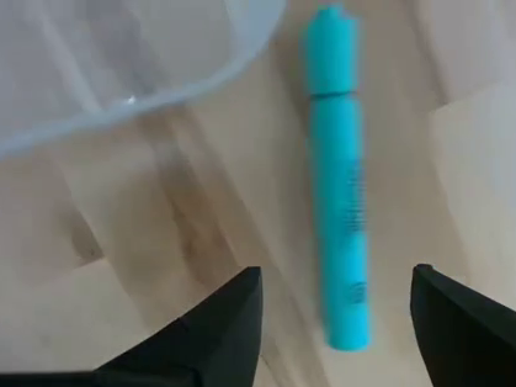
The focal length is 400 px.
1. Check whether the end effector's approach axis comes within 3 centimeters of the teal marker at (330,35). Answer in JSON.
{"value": false}
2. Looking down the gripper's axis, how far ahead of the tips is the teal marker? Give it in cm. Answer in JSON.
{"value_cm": 5.2}
